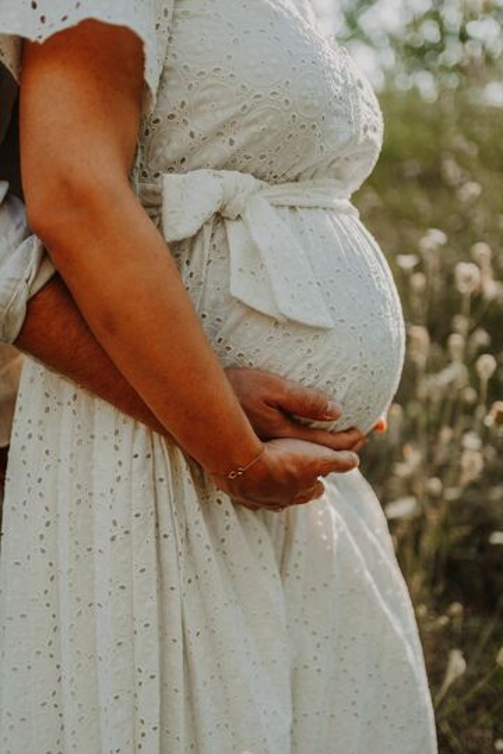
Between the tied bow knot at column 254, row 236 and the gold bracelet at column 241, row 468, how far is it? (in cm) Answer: 21.4 centimetres
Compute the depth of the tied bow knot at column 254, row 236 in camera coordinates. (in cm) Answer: 152.0 centimetres
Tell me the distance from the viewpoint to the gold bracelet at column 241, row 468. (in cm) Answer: 146.4 centimetres
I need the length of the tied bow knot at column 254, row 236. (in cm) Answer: 20.2 centimetres
